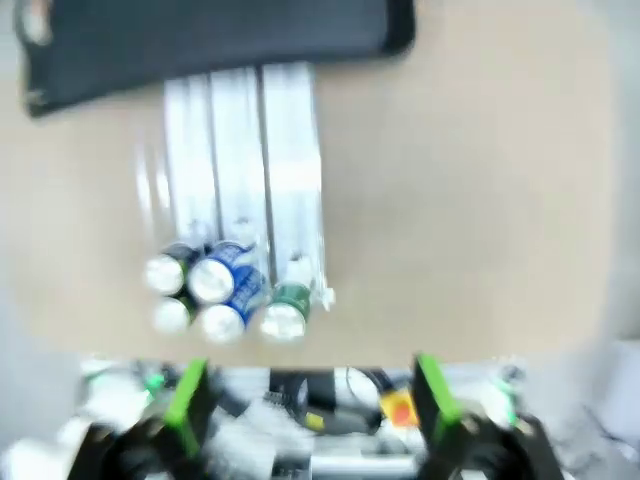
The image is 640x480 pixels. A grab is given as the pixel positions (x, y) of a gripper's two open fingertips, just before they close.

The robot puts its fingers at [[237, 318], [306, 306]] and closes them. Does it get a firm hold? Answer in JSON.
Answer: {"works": false, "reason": "blocked"}

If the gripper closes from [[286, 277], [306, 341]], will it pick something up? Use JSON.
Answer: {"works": true}

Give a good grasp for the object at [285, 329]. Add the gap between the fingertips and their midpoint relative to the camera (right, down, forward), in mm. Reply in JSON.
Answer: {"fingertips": [[256, 304], [320, 317]], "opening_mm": 76, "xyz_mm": [-38, 71, 418]}

